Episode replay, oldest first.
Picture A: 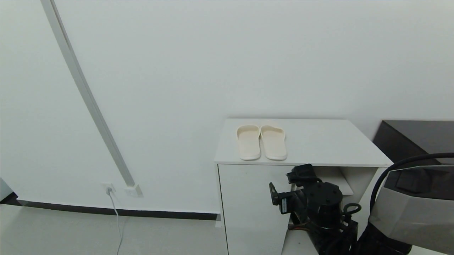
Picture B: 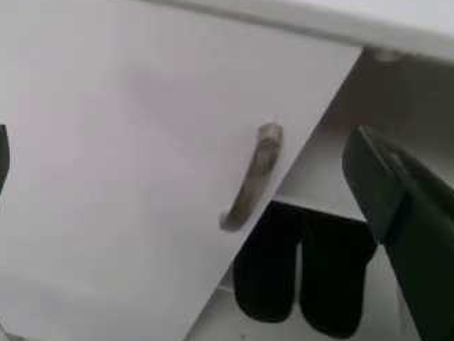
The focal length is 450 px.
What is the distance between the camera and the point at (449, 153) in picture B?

The point at (449, 153) in picture B sits about 48.3 cm away.

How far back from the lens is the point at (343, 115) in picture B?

Roughly 47.9 cm from the viewpoint.

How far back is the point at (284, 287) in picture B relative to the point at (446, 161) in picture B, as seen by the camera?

11.0 cm more distance.

